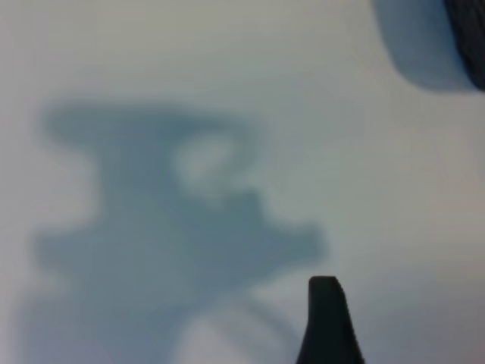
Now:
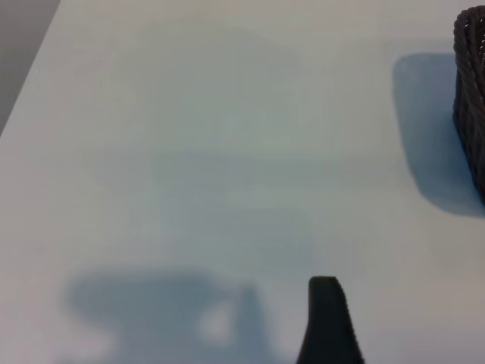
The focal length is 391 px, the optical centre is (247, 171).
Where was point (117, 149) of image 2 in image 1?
[16, 78]
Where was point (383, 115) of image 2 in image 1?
out of view
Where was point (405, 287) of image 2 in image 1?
[385, 204]
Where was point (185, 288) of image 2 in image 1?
[140, 246]
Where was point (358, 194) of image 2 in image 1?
[328, 98]
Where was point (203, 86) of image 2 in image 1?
out of view
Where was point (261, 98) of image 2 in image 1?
out of view
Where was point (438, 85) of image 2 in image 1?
out of view
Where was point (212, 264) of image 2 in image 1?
[167, 213]
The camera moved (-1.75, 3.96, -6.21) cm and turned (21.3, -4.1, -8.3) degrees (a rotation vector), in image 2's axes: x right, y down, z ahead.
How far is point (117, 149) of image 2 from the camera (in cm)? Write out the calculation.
In image 1: (16, 78)
Lens distortion: small
Corrected for the turn = (16, 78) rotated by (-21.3, 4.1, 8.3) degrees = (63, 197)
Parallax in x = 63 - 117 = -54 px
Pixels from centre = 63 - 247 = -184 px
Depth = (focal length * move right - pixels from centre * move ahead) / parallax = (391 * (-1.75) - (-184) * (-6.21)) / (-54) = (-684.25 - 1142.64) / (-54) = -1826.89 / (-54) = 33.8 cm
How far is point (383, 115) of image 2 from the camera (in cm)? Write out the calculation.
In image 1: out of view, so can't triangulate
Estimated depth ~ 36.7 cm
